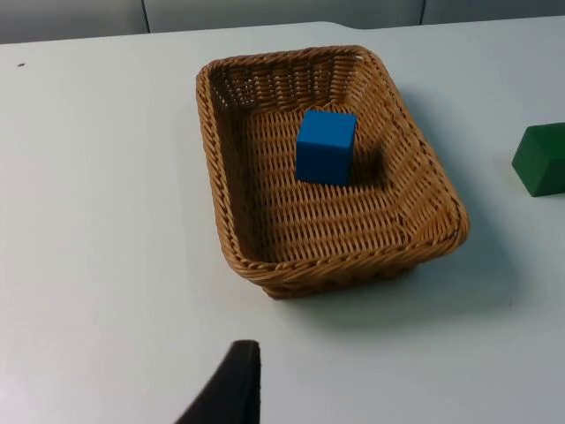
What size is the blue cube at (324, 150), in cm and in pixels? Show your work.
Physical size ≈ 6.9 cm
Opposite edges: (321, 184), (328, 113)
Size in the image = √((328 - 321)² + (184 - 113)²) = 71 px
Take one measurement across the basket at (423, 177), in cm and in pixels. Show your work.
Physical size ≈ 19.8 cm
Opposite edges: (211, 187), (429, 146)
Size in the image = √((429 - 211)² + (187 - 146)²) = 222 px
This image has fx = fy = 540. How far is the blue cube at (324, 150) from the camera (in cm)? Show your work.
Distance from the camera = focal length · physical size / size in the image = 540 · 6.9 / 71 = 52.5 cm
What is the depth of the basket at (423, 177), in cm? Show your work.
Distance from the camera = focal length · physical size / size in the image = 540 · 19.8 / 222 = 48.2 cm
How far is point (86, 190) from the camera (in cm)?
55.1
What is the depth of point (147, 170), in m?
0.569
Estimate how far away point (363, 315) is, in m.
0.454
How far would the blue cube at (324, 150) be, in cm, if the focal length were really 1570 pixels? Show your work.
Distance from the camera = focal length · physical size / size in the image = 1570 · 6.9 / 71 = 152.6 cm
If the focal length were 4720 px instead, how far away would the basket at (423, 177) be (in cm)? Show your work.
Distance from the camera = focal length · physical size / size in the image = 4720 · 19.8 / 222 = 421.0 cm
